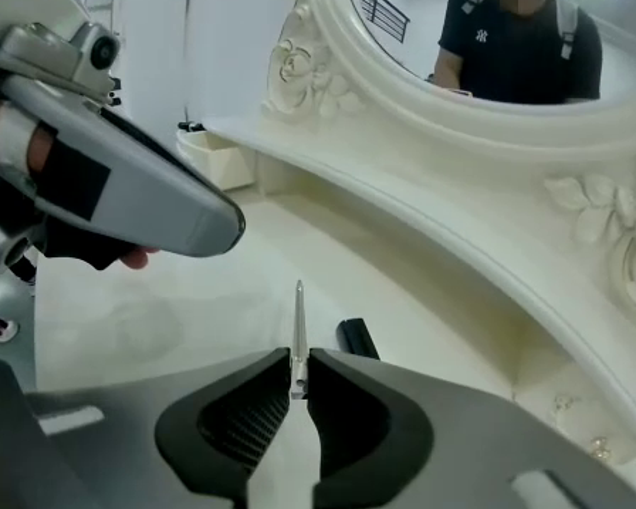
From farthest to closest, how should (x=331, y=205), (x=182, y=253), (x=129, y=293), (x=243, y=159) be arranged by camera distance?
(x=331, y=205)
(x=243, y=159)
(x=129, y=293)
(x=182, y=253)

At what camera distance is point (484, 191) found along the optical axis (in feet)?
0.629

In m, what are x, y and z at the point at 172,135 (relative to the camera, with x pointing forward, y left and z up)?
(0.780, 0.661, 0.543)

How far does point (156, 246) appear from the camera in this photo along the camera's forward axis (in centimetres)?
6.7

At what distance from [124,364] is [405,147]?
344mm

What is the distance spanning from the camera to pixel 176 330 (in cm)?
14.1

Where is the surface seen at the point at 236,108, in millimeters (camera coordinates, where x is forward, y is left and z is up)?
(502, 223, 406)

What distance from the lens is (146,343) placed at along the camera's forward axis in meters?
0.127

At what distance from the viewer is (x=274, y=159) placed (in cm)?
28.9

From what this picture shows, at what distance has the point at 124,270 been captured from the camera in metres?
0.167

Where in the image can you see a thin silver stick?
(298, 316)

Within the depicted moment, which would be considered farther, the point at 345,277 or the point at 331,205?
the point at 331,205

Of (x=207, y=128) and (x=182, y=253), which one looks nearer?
(x=182, y=253)

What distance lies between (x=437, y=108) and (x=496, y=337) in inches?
9.38

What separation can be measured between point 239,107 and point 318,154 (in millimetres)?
453

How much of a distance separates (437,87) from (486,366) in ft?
0.900

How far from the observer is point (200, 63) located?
0.542 metres

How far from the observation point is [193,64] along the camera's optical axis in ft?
1.889
